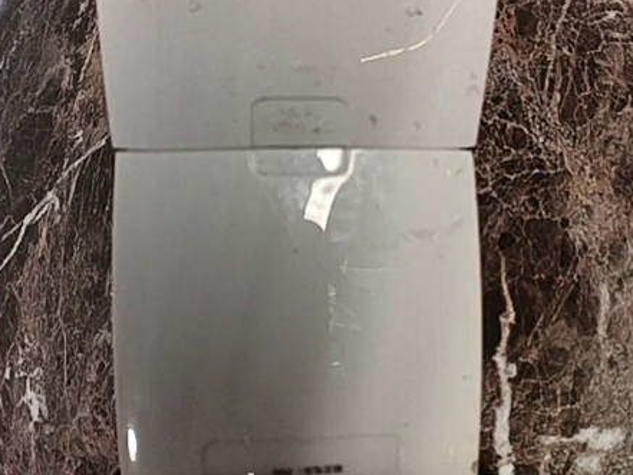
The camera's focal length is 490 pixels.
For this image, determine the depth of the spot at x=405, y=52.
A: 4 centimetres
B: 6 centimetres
B
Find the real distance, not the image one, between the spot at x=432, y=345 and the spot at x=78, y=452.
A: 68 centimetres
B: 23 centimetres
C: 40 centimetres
B
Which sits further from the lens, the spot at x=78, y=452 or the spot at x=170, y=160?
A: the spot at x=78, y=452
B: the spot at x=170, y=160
A
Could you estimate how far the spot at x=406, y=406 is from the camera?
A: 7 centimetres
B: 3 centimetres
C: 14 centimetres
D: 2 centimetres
A
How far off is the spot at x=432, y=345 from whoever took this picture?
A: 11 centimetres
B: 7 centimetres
B
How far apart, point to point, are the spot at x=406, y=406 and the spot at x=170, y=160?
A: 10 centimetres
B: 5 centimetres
B
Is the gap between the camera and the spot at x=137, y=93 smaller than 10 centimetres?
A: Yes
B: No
A
